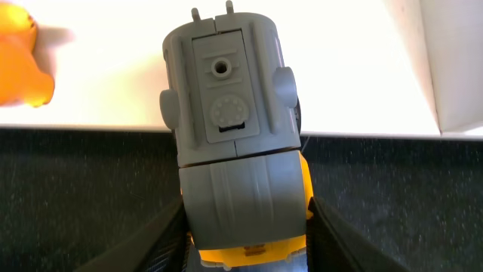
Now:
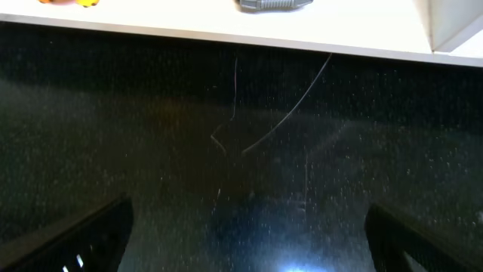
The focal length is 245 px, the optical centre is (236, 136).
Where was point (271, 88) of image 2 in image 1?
hidden
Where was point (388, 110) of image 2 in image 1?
[391, 168]
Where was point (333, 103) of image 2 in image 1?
[330, 164]
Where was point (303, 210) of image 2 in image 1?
out of view
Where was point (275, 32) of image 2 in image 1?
hidden
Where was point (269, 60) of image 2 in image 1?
hidden
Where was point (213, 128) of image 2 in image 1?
hidden
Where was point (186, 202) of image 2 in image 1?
out of view
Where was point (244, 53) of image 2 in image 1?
hidden
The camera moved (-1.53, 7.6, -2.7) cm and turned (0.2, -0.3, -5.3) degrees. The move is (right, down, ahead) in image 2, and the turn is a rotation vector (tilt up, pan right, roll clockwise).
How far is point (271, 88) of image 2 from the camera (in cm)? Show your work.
In image 1: hidden, so can't triangulate
Depth by eye ≈ 28.2 cm
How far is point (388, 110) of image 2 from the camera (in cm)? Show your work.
In image 1: (391, 168)
Lens distortion: small
Without the rotation = (391, 168) rotated by (-0.2, 0.3, 5.3) degrees = (389, 183)
Parallax in y = 183 - 110 = 73 px
Pixels from centre = 183 - 136 = 47 px
Depth = (focal length * move down - pixels from centre * move ahead) / parallax = (245 * 7.6 - 47 * (-2.7)) / 73 = (1862 - (-126.9)) / 73 = 1988.9 / 73 = 27.2 cm
